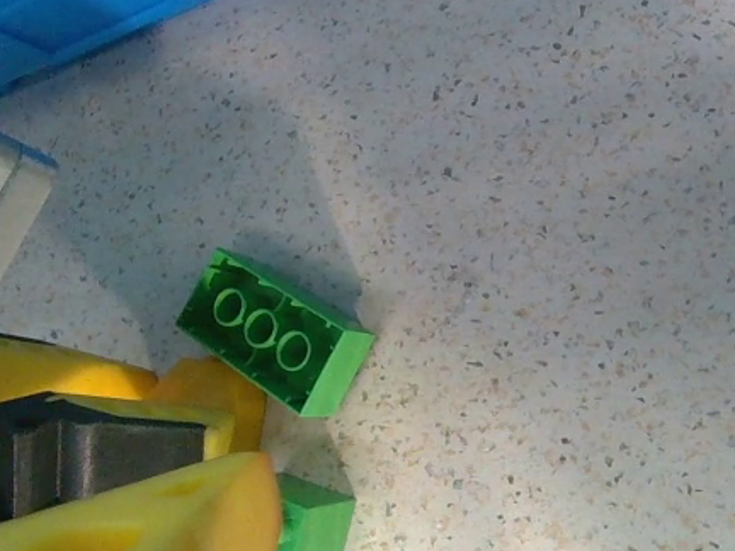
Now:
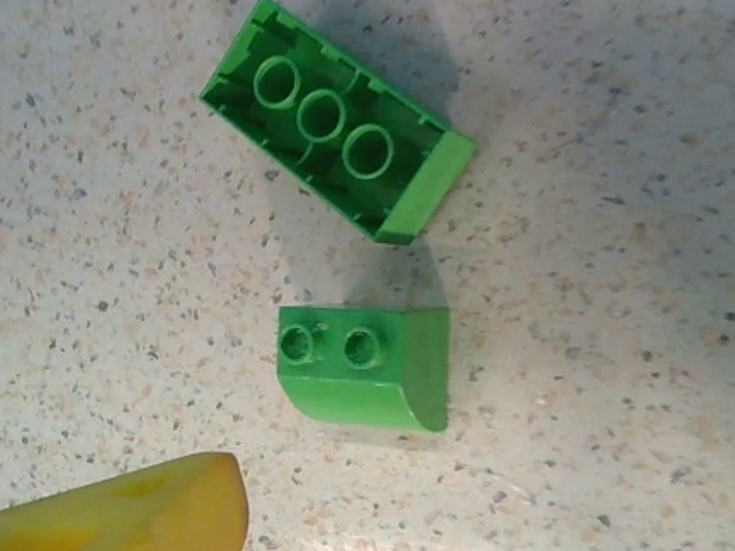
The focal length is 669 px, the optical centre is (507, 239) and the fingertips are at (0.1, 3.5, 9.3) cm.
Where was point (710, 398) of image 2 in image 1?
[558, 507]
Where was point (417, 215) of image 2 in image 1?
[333, 392]
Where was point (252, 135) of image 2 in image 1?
[213, 347]
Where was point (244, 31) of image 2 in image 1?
[206, 272]
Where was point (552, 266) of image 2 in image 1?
[437, 418]
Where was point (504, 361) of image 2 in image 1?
[409, 497]
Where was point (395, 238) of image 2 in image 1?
[321, 411]
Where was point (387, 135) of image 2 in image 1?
[306, 337]
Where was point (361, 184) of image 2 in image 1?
[291, 374]
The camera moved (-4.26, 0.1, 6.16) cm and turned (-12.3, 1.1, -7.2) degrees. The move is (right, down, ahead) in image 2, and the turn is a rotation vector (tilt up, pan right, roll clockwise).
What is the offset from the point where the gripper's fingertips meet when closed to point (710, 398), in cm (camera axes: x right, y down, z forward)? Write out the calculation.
Same point in image 1: (558, 507)
Lens distortion: small
Without the rotation = (558, 507) rotated by (12.3, -1.1, 7.2) degrees = (519, 355)
Shift in x = 519 - 710 = -191 px
Pixels from centre = 519 - 507 = 12 px
Depth = (focal length * move right - pixels from centre * move ahead) / shift = (669 * (-4.26) - 12 * 6.16) / (-191) = (-2849.94 - 73.92) / (-191) = -2923.86 / (-191) = 15.3 cm
Right of the camera = (x - centre x) * depth / focal length = (710 - 507) * 15.3 / 669 = 4.6 cm
Down from the camera = (y - centre y) * depth / focal length = (398 - 239) * 15.3 / 669 = 3.6 cm
Offset = (right, down, depth) - fingertips = (4.6, 3.6, 15.3) - (0.1, 3.5, 9.3) = (4.5, 0.1, 6.0) cm
Would the fingertips close on that exact spot? no
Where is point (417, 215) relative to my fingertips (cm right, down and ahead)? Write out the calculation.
Same point in image 1: (333, 392)
Lens distortion: small
Without the rotation = (333, 392) rotated by (12.3, -1.1, 7.2) degrees = (315, 223)
Shift in x = 315 - 417 = -102 px
Pixels from centre = 315 - 507 = -192 px
Depth = (focal length * move right - pixels from centre * move ahead) / shift = (669 * (-4.26) - (-192) * 6.16) / (-102) = (-2849.94 - (-1182.72)) / (-102) = -1667.22 / (-102) = 16.3 cm
Right of the camera = (x - centre x) * depth / focal length = (417 - 507) * 16.3 / 669 = -2.2 cm
Down from the camera = (y - centre y) * depth / focal length = (215 - 239) * 16.3 / 669 = -0.6 cm
Offset = (right, down, depth) - fingertips = (-2.2, -0.6, 16.3) - (0.1, 3.5, 9.3) = (-2.3, -4.1, 7.0) cm
Would the fingertips close on that exact spot? no
